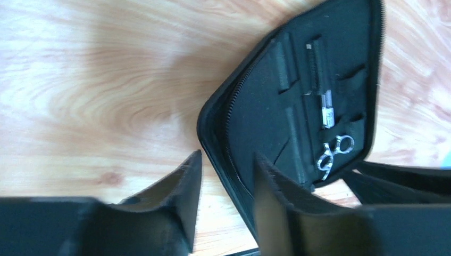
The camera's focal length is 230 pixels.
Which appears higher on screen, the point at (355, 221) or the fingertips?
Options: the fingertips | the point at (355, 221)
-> the fingertips
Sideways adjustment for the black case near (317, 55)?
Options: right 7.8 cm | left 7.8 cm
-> right 7.8 cm
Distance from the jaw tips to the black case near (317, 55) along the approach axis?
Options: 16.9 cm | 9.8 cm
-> 9.8 cm
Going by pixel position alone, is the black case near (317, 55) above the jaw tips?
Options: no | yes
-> yes
